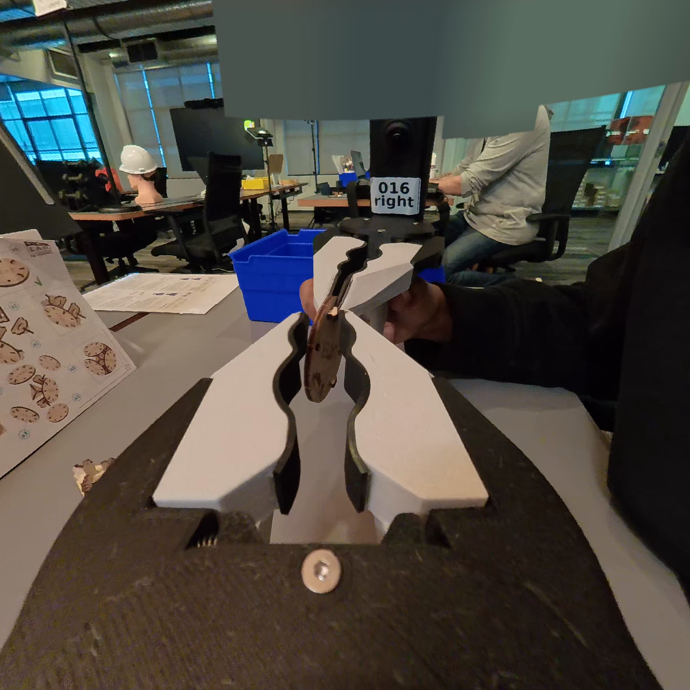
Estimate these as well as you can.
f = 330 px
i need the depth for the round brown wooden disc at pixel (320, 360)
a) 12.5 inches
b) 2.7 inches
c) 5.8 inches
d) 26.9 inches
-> c)
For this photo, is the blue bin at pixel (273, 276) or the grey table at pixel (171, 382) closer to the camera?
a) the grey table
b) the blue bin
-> a)
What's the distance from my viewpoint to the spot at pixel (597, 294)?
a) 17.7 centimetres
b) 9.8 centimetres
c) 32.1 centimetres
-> c)
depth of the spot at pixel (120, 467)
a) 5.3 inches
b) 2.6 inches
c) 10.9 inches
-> b)
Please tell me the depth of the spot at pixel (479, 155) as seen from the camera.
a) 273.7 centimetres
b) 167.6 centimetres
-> b)
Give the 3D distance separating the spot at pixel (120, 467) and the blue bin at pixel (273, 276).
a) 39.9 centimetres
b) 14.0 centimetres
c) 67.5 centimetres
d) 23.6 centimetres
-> a)
